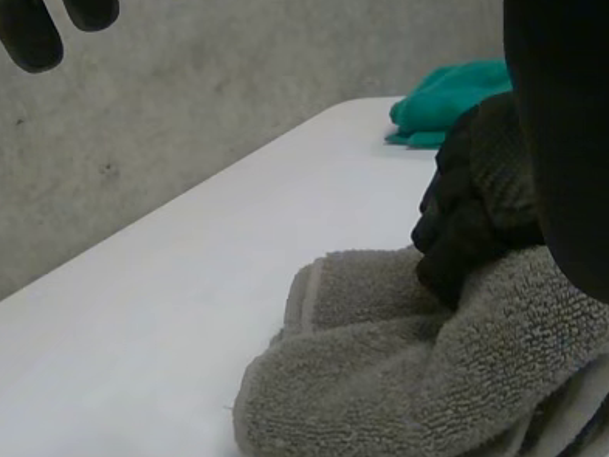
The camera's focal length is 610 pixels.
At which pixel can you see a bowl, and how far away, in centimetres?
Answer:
Bowl not visible
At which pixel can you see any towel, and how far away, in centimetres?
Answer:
(426,403), 25.8 centimetres
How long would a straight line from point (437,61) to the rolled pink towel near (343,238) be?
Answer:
No rolled pink towel in this image
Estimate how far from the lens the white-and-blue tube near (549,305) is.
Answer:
Can't see any white-and-blue tube
